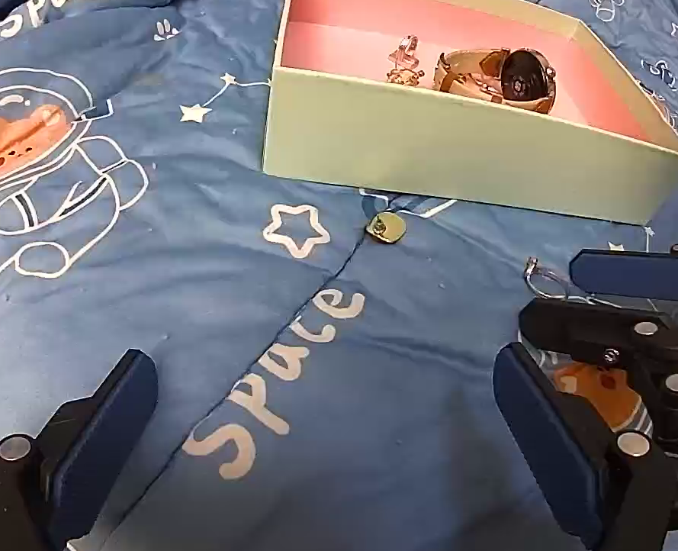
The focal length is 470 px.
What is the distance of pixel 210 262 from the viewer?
144 millimetres

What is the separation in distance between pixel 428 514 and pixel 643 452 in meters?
0.062

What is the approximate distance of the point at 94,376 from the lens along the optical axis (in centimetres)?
11.3

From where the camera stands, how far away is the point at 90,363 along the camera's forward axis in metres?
0.115

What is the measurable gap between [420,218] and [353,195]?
0.091 ft

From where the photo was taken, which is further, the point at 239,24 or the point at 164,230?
the point at 239,24

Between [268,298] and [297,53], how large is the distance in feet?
0.524

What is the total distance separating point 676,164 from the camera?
6.83 inches

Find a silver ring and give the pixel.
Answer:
(539,272)

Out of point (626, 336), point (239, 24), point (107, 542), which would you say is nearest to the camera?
point (107, 542)

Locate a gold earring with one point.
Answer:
[386,228]

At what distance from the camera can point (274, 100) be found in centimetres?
14.9

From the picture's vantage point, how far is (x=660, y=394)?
0.302 ft

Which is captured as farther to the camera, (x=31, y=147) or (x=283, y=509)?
(x=31, y=147)

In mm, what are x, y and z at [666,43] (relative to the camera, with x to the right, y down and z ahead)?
(355, -234, 362)

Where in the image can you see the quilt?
(99, 181)

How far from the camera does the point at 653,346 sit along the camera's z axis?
0.104 m

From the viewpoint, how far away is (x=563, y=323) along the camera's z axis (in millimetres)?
138

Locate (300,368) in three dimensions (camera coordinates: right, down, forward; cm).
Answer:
(-1.1, 2.7, 13.2)

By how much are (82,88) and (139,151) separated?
0.162ft

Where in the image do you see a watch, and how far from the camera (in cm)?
(520,78), 22.6 cm
